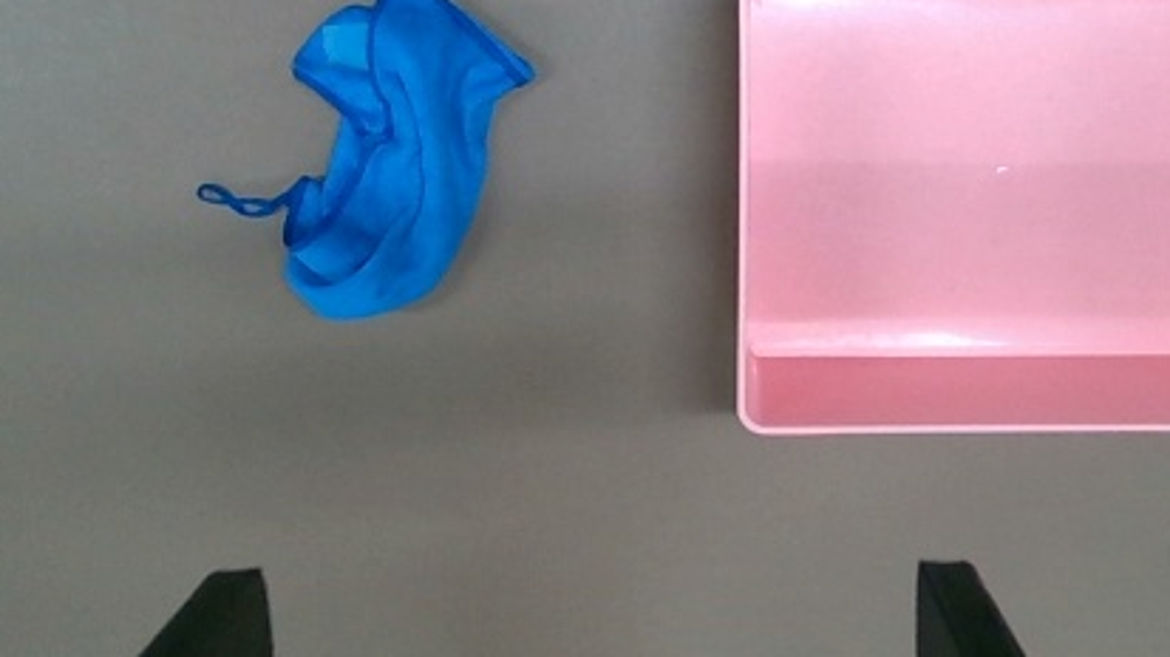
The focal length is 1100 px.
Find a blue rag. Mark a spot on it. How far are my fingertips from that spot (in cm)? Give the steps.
Where the fingertips would meet: at (594, 584), depth ~ 16.4 cm
Blue rag: at (412, 75), depth ~ 61.6 cm
Ahead = object depth - fingertip depth = 61.6 - 16.4 = 45.2 cm
Right of the fingertips ~ -13.2 cm
Down from the fingertips ~ -12.2 cm
Straight-line distance = sqrt(ahead**2 + right**2 + down**2) = sqrt(45.2**2 + (-13.2)**2 + (-12.2)**2) = 48.6 cm
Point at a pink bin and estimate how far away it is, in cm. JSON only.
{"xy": [1060, 193], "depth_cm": 63.9}
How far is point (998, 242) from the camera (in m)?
0.643
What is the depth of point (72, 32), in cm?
63.5
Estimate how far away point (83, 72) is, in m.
0.638
